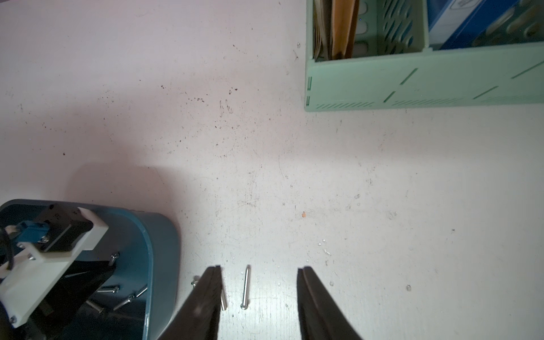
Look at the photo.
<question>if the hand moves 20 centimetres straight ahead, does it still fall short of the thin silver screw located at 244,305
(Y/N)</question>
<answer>N.</answer>
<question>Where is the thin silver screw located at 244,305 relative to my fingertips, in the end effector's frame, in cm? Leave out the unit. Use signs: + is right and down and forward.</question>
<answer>(-2.4, 15.2, 7.5)</answer>
